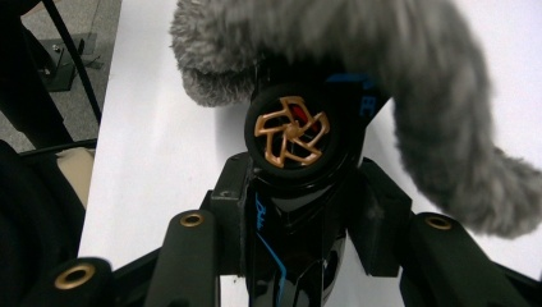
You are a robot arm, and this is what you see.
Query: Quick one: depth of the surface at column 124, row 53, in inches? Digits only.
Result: 9.8
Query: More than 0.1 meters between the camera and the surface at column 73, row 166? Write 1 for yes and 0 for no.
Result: 1
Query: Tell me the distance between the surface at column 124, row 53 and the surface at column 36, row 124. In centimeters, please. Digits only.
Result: 26.5
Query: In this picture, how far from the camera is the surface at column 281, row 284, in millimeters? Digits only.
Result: 86
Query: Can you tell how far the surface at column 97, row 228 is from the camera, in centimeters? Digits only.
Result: 17.2
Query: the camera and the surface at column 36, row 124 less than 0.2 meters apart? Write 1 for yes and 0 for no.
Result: 0
